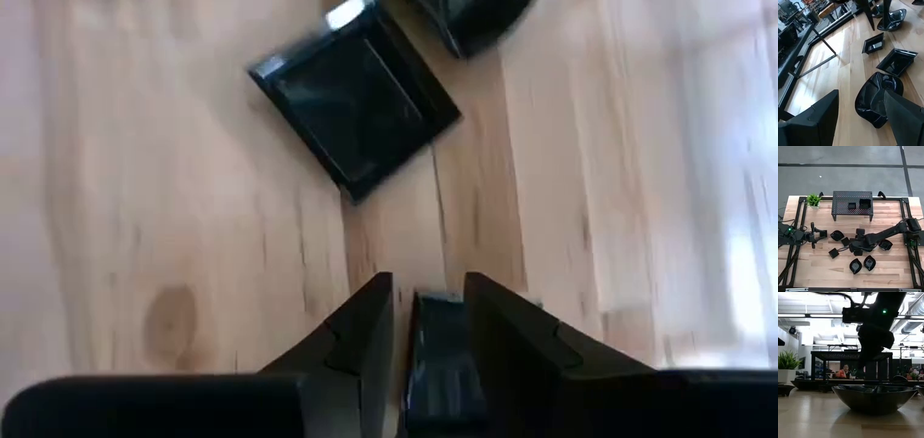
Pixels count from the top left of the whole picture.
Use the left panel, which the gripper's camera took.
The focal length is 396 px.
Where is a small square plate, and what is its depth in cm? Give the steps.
Position in the image: (354, 109)
Endpoints: (313, 32), (412, 155)
Span in pixels = √((412 - 313)² + (155 - 32)²) = 158 px
Actual span ≈ 6.3 cm
Distance from the camera = focal length · actual span / span in pixels = 396 · 6.3 / 158 = 15.8 cm
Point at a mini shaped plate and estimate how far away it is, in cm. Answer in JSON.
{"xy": [433, 353], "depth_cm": 16.1}
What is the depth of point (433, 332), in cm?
16.2
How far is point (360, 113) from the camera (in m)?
0.159
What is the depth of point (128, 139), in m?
0.138
